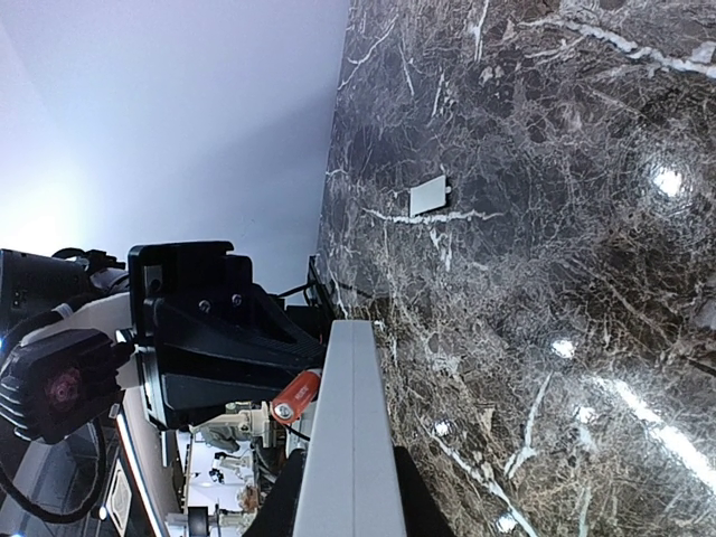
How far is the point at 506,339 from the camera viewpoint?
8.11 inches

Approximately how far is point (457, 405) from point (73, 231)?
2.636ft

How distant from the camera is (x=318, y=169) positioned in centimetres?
73.6

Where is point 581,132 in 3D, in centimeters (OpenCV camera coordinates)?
(11.2, -6.5, 15.2)

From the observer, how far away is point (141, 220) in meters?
0.702

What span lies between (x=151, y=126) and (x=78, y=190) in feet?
0.684

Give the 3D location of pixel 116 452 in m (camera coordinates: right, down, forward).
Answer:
(-3.385, 2.686, 4.493)

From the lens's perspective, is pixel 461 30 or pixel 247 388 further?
pixel 461 30

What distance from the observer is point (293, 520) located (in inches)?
2.42

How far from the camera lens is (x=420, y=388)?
30.6 centimetres

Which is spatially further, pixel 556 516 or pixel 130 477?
pixel 130 477

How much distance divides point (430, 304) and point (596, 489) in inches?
7.57

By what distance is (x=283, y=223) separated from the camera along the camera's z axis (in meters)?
0.769

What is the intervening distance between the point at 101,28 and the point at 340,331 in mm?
784

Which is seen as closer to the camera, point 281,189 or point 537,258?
point 537,258

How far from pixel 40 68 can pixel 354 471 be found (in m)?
0.893

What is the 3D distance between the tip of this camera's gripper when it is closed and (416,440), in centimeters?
23.5

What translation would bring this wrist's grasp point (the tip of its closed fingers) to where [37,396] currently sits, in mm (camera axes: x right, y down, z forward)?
(-111, -7, 7)

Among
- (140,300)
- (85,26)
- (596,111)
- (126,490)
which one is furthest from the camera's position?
(126,490)

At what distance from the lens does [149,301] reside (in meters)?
0.163

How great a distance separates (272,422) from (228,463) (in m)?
2.623

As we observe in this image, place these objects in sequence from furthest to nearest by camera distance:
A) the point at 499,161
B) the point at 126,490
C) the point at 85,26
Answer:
the point at 126,490
the point at 85,26
the point at 499,161

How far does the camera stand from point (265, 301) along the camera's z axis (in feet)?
0.634

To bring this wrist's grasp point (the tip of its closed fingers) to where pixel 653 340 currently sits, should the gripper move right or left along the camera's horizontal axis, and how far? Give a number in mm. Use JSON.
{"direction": "right", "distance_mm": 118}

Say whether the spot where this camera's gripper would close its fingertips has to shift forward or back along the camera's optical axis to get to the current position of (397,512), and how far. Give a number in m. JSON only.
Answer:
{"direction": "back", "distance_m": 0.035}

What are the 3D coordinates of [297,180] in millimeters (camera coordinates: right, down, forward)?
(-99, -175, 738)

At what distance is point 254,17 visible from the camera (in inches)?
23.79
